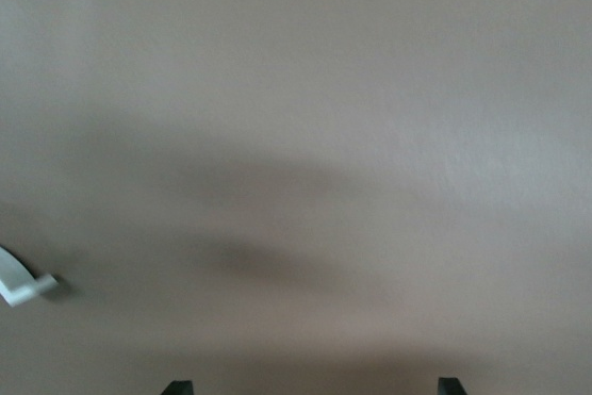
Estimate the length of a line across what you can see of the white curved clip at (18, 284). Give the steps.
Physical size ≈ 2.9 cm
Edge pixels: (8, 303), (27, 269)
Size in the image = √((27 - 8)² + (303 - 269)²) = 39 px
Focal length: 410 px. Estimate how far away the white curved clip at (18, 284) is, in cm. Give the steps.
Distance = focal length · physical size / size in the image = 410 · 2.9 / 39 = 30.5 cm
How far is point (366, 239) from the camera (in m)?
0.337
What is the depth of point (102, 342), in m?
0.348
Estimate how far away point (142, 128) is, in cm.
31.7
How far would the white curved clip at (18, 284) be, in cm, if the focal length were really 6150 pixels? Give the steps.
Distance = focal length · physical size / size in the image = 6150 · 2.9 / 39 = 457.3 cm
